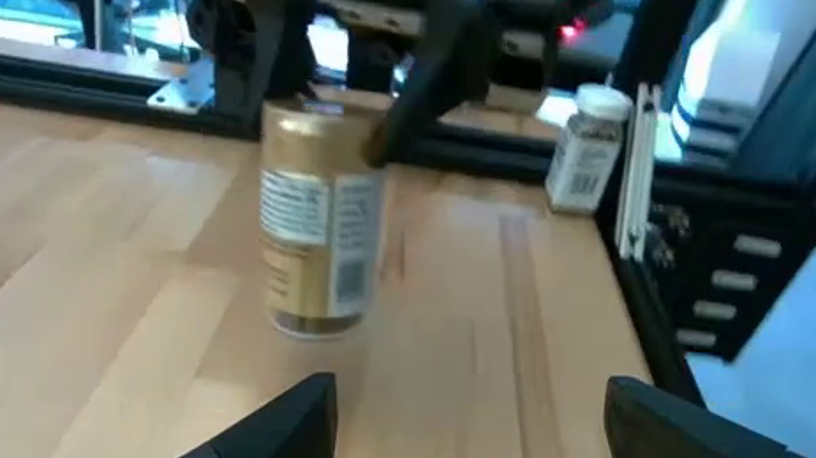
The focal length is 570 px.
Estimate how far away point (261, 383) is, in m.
0.329
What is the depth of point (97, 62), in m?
0.630
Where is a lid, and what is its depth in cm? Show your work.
Position in the image: (601, 101)
Edge pixels: (577, 94), (629, 111)
Size in the image = √((629 − 577)² + (111 − 94)²) = 55 px
Physical size ≈ 4.6 cm
Distance from the camera = focal length × physical size / size in the image = 570 × 4.6 / 55 = 47.7 cm
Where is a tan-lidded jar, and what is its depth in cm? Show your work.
Position in the image: (319, 184)
Edge pixels: (322, 103), (322, 337)
Size in the image = 337 − 103 = 234 px
Physical size ≈ 10.6 cm
Distance from the camera = focal length × physical size / size in the image = 570 × 10.6 / 234 = 25.8 cm
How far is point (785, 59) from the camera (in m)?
2.540
